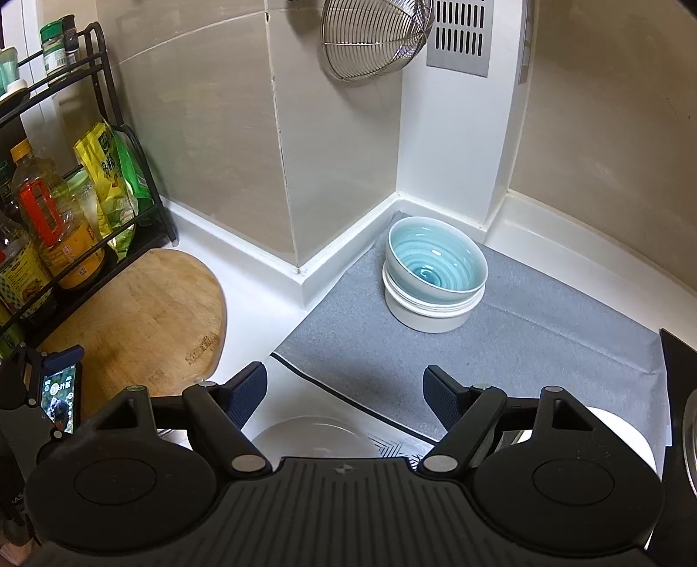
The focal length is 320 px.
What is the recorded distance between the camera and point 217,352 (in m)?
0.351

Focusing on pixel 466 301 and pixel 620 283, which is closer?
pixel 466 301

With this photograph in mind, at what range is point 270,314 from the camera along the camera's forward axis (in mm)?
400

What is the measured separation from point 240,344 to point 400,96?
1.237 feet

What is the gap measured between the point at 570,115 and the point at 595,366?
370 millimetres

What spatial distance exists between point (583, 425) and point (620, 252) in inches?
22.31

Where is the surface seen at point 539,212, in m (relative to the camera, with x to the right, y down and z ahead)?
(0.341, -0.136, 0.491)

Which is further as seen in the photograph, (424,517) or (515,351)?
(515,351)

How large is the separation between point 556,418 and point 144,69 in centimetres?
53.0

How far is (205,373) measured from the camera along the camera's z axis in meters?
0.330

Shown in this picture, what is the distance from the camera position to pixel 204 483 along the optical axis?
0.158 feet

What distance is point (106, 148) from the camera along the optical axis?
36.2cm

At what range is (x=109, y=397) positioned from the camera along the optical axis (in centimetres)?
29.4

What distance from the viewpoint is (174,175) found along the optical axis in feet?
1.409

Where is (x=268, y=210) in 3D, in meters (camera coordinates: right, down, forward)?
(-0.081, -0.085, 0.337)

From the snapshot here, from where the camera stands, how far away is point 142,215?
43.6 cm

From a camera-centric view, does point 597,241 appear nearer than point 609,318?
No

